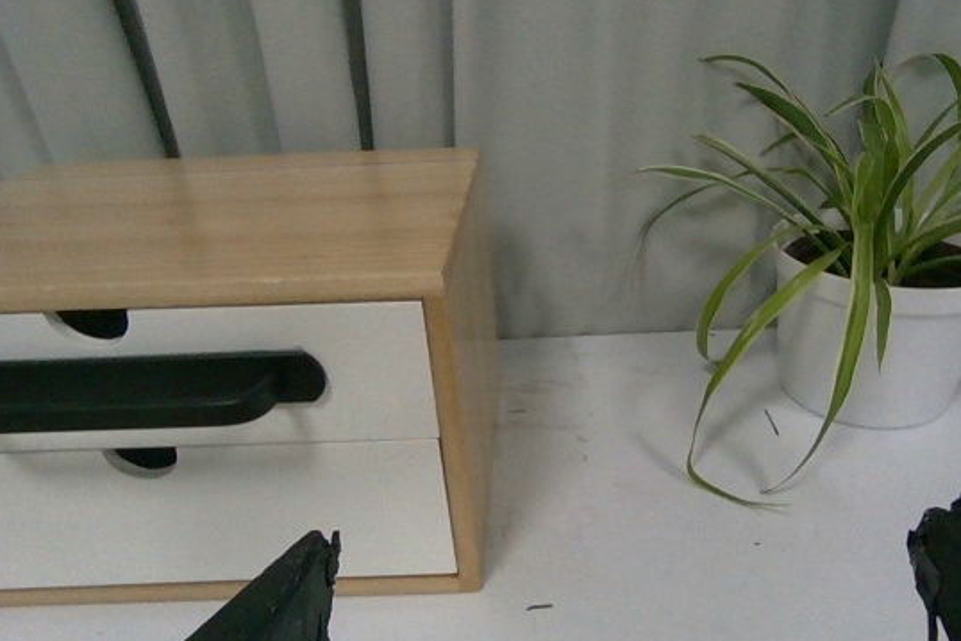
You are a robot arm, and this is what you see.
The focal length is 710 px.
Which way is the drawer located at (58, 518), left or right of the gripper jaws?

left

What's the remaining forward stroke to the drawer located at (58, 518)? [inches]

9.2 inches

How far should the hand move laterally to line up with the handle located at (168, 391)? [inches]

7.1 inches to the left

How far forward must the end effector still travel before its fingertips draw even with the handle located at (168, 391)? [inches]

8.1 inches

